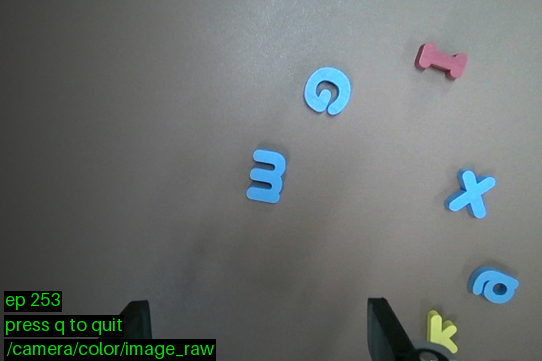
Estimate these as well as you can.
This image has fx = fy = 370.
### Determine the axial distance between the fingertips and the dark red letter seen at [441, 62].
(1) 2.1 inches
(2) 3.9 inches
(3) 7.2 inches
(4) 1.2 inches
(2) 3.9 inches

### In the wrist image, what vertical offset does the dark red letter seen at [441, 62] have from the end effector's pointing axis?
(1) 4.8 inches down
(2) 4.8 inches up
(2) 4.8 inches up

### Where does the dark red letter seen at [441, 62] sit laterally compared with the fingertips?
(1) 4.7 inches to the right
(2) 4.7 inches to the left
(1) 4.7 inches to the right

